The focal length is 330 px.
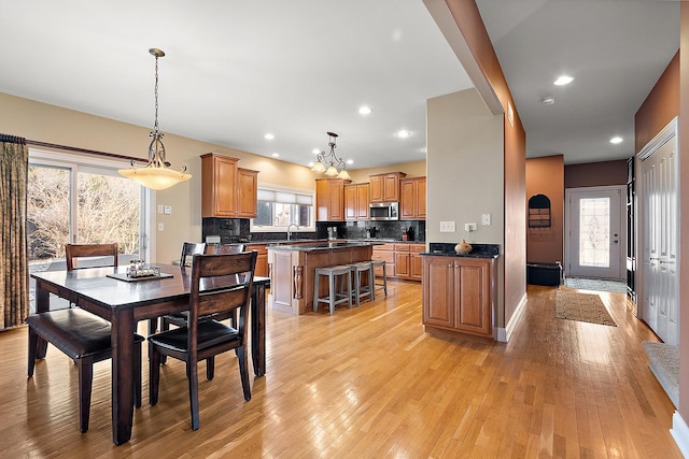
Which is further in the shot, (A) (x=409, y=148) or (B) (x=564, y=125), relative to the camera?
(A) (x=409, y=148)

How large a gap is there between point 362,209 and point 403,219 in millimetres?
1096

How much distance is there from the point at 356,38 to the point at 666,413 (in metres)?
3.34

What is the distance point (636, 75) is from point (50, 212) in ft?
22.6

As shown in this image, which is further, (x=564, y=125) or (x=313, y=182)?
(x=313, y=182)

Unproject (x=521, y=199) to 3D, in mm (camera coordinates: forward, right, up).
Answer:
(4730, 2574, 438)

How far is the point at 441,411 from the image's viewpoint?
204 centimetres

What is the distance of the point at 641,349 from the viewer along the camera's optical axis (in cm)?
305

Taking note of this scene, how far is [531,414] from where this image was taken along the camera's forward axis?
201 cm

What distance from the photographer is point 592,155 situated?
22.4 feet

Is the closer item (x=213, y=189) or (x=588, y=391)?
(x=588, y=391)

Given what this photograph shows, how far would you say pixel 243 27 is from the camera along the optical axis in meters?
2.50

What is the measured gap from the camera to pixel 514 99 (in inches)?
155

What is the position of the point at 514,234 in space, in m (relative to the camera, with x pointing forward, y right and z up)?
(3.96, 2.06, -0.07)

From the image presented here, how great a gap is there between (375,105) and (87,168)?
3931mm

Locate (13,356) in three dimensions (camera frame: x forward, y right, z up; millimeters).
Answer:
(2906, -2956, -1135)

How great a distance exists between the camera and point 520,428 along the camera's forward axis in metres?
1.87

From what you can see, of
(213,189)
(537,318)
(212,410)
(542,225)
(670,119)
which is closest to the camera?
(212,410)

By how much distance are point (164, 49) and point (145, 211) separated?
115 inches

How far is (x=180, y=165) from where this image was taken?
210 inches

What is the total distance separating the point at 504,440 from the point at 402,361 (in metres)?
1.10

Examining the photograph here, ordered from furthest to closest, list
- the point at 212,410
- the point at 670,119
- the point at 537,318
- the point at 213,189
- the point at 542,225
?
the point at 542,225 → the point at 213,189 → the point at 537,318 → the point at 670,119 → the point at 212,410

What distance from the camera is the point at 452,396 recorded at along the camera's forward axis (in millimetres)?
2225
